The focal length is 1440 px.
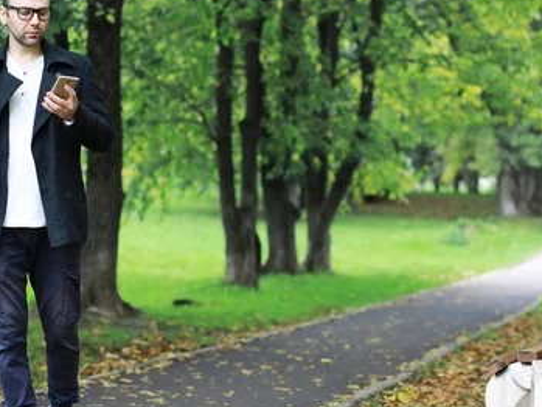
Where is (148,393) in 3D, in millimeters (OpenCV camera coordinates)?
(-949, 1472, 11159)

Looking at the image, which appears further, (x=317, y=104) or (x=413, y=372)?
(x=317, y=104)

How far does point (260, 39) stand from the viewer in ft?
75.4

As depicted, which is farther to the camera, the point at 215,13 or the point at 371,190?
the point at 371,190

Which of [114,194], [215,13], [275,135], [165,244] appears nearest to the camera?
[114,194]

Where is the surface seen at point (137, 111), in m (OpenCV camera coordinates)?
(-2.19, -1.52, 23.79)

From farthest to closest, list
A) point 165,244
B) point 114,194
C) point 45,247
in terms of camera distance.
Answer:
point 165,244
point 114,194
point 45,247

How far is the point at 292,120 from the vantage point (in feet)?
79.7

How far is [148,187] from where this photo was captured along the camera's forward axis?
26251 millimetres

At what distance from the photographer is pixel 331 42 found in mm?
25929

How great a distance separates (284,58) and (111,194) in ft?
26.5

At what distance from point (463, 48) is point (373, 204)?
4181cm

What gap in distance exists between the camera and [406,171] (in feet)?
94.8

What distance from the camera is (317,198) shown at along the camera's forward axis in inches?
1097

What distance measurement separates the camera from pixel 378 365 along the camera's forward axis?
46.7 ft

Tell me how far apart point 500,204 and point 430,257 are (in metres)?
19.6

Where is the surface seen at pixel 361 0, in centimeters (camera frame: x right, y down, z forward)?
(169, -380, 2709)

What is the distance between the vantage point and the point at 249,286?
23090 mm

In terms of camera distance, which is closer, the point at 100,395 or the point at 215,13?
the point at 100,395

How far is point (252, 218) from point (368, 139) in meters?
3.32

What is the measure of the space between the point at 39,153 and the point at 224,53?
15892 millimetres

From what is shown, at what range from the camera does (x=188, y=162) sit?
25.7 m

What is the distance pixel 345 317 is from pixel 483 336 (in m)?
2.60
